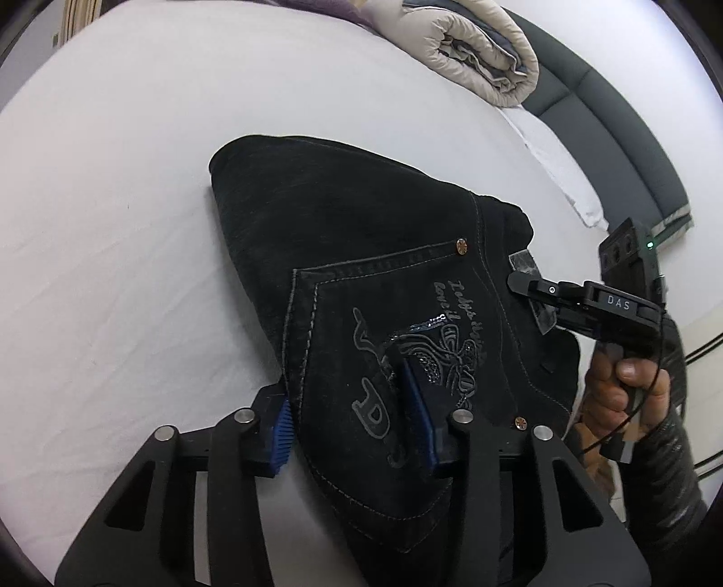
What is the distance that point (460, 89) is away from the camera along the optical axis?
2.550 ft

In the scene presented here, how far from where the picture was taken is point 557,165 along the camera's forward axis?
93.0cm

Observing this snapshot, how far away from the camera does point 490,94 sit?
826 millimetres

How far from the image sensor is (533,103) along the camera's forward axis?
3.700ft

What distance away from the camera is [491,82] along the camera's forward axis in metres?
0.780

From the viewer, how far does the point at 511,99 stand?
0.850 metres

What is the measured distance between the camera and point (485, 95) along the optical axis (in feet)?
2.728

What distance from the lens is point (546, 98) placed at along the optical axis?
1.052m

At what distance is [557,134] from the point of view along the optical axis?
1.102 meters
